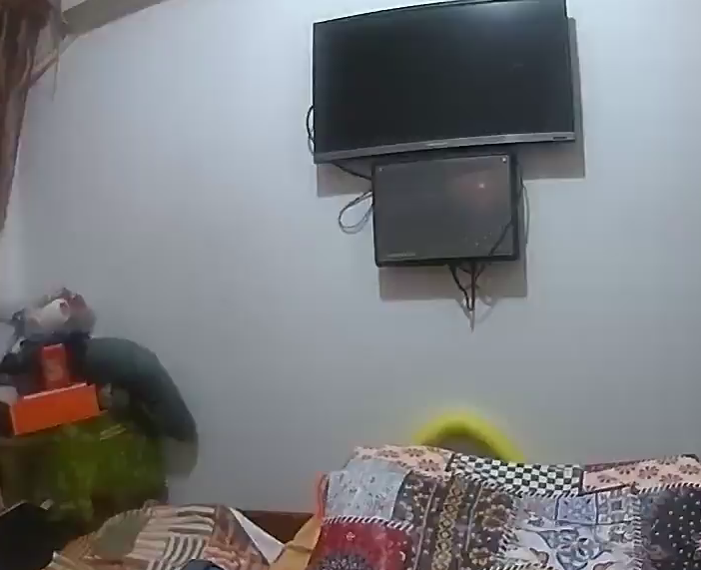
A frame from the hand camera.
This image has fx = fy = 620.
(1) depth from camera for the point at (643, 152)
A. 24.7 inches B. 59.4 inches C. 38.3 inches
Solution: B.
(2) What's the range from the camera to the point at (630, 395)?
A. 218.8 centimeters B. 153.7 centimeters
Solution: B.
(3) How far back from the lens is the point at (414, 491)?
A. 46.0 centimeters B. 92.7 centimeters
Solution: B.
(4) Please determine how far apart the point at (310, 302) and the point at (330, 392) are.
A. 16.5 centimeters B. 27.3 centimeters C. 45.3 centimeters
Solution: B.
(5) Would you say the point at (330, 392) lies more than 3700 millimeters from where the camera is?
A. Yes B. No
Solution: B.
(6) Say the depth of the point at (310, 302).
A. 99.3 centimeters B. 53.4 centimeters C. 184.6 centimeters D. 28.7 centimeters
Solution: C.
